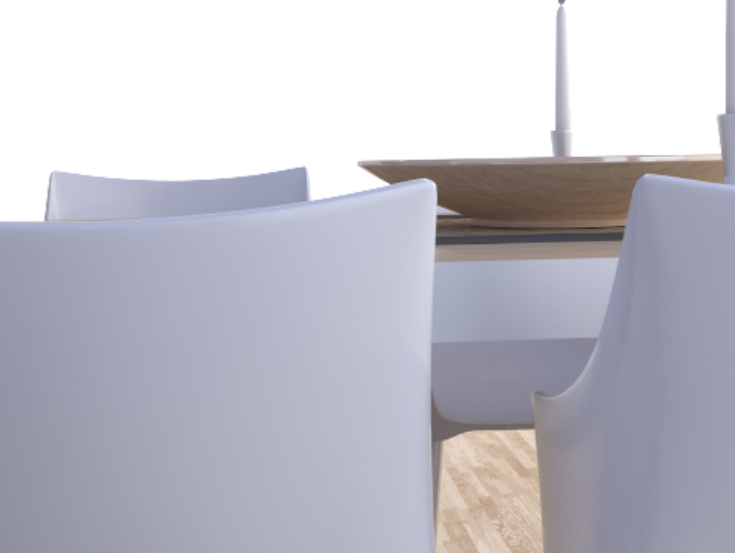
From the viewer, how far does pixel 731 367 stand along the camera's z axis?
907 millimetres

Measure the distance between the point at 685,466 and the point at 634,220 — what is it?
17 cm

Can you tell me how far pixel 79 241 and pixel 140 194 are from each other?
159 centimetres

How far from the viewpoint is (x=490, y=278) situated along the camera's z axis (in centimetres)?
114

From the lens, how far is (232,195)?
239cm

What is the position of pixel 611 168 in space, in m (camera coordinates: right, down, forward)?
(0.26, -0.11, 1.41)

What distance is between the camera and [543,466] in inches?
48.1

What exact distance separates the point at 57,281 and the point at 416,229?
230 millimetres

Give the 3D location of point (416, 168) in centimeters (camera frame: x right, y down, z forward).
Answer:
(5, -12, 149)

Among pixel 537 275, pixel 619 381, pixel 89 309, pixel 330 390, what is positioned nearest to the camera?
pixel 89 309

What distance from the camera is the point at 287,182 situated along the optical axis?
2.36 m

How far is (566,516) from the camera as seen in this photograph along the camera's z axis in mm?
1118

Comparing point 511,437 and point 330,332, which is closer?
point 330,332

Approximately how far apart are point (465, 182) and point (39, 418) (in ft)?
2.39

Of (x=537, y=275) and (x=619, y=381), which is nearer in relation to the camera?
(x=619, y=381)

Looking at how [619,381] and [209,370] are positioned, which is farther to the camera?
[619,381]

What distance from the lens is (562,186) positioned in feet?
4.75

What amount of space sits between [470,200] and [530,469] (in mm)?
2100

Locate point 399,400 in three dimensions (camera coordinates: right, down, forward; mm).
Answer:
(22, 82, 914)

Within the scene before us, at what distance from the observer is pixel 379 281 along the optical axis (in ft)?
2.89

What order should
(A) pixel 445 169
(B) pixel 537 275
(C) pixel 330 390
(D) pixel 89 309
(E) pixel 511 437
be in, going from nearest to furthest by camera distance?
(D) pixel 89 309, (C) pixel 330 390, (B) pixel 537 275, (A) pixel 445 169, (E) pixel 511 437

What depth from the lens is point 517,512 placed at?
311 cm

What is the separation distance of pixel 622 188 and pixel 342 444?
661mm
